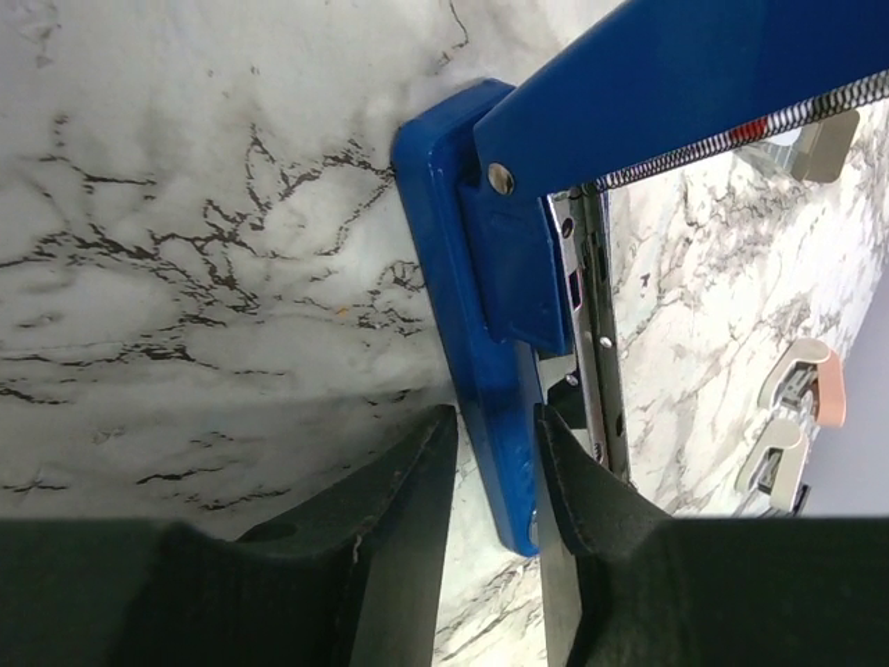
> How much do the fingers need to go left or right to get in line with the stapler seen at (691, 77)?
It comes to 2.8 cm right.
> Work out how far the stapler seen at (691, 77) is from the camera's viewpoint.
Around 7.3 cm.
